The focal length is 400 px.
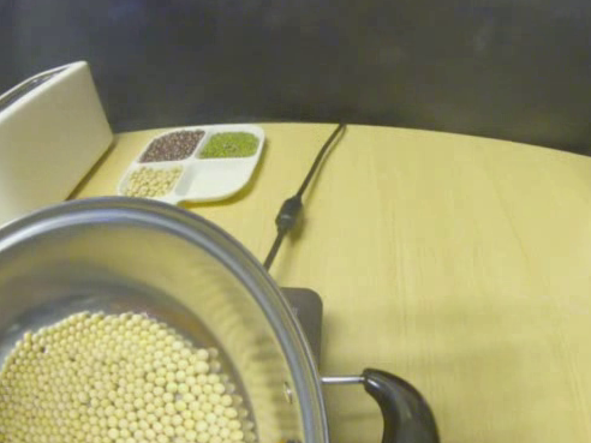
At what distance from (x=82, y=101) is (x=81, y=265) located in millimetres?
298

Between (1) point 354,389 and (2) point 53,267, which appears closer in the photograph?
(2) point 53,267

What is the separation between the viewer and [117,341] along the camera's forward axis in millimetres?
207

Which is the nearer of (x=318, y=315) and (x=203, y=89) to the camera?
(x=318, y=315)

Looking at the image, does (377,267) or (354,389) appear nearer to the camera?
(354,389)

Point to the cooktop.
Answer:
[306, 317]

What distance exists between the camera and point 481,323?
0.265 meters

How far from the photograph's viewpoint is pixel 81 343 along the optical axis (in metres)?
0.206

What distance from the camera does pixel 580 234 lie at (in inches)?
13.42

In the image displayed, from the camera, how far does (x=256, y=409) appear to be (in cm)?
16.7

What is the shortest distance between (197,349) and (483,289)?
23.3 cm

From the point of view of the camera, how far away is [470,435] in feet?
0.646

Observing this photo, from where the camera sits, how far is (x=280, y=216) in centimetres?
32.7

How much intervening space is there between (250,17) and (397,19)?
164 mm

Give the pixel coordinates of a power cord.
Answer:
(290,216)

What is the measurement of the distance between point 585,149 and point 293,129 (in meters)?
0.441

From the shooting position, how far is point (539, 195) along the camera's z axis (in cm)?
39.2

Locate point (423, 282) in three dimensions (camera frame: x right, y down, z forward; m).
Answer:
(0.105, 0.056, 0.300)

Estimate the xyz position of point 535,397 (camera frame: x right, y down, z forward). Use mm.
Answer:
(172, 140, 211)
